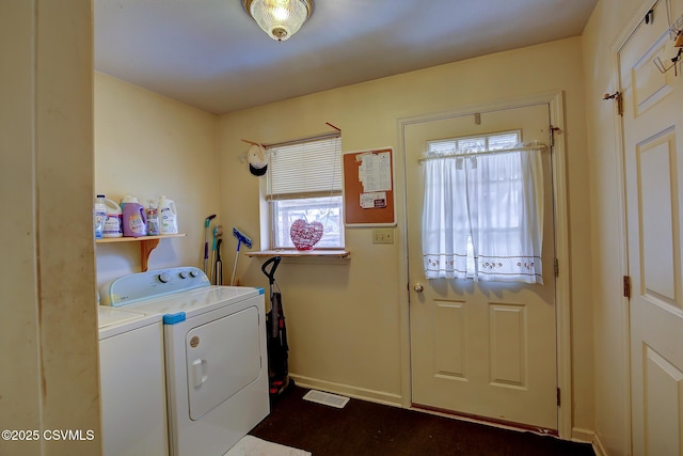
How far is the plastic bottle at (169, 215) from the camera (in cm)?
213.6
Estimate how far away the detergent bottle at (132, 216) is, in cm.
195.9
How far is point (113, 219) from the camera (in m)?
1.86
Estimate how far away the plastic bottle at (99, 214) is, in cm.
178.3
